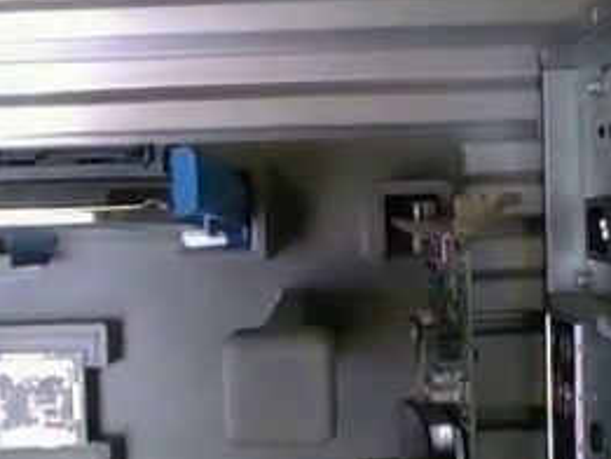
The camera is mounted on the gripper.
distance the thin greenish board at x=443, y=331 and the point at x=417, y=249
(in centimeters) 3.1 cm
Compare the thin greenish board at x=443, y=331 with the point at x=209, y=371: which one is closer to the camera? the thin greenish board at x=443, y=331
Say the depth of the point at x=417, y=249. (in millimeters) 323 mm
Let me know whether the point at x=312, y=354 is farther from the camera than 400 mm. no
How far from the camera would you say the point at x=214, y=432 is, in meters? 0.375 m
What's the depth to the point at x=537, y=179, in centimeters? 37.8 cm
